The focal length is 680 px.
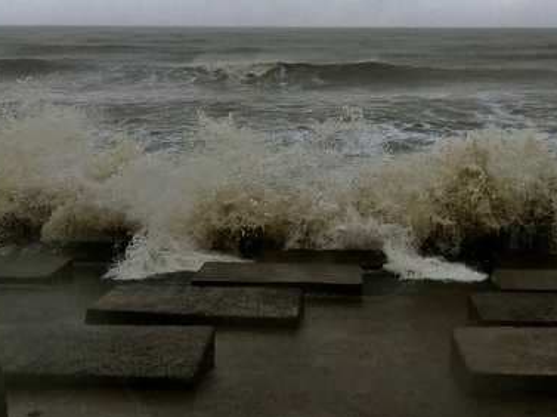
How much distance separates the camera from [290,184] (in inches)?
226

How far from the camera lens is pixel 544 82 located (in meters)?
21.4

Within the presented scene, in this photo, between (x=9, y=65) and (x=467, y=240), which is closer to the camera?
(x=467, y=240)

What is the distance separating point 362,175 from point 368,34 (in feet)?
243

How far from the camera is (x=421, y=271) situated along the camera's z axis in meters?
4.55

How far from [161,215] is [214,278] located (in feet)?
4.53

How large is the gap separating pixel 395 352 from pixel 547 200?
2621 millimetres

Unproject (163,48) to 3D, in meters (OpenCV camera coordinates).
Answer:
(-6.86, -9.58, 40.35)

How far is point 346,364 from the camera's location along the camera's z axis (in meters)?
3.13

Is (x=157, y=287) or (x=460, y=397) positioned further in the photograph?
(x=157, y=287)

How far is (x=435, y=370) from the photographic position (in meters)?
3.03

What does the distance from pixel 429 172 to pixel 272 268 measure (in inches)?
74.9

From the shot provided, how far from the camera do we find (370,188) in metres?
5.61

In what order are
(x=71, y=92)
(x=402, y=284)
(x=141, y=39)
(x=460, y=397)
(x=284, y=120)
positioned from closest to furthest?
(x=460, y=397), (x=402, y=284), (x=284, y=120), (x=71, y=92), (x=141, y=39)

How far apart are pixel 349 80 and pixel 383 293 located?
19377 millimetres

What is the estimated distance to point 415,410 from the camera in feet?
8.77

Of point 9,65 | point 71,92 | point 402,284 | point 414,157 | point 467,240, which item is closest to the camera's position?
point 402,284

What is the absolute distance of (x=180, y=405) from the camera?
2742mm

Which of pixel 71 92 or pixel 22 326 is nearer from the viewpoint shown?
pixel 22 326

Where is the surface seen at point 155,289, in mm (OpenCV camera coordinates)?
(-666, 434, 3850)

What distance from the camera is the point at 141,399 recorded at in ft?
9.07

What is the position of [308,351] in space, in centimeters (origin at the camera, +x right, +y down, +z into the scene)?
(14, 67, 327)

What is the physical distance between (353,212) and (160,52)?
1273 inches
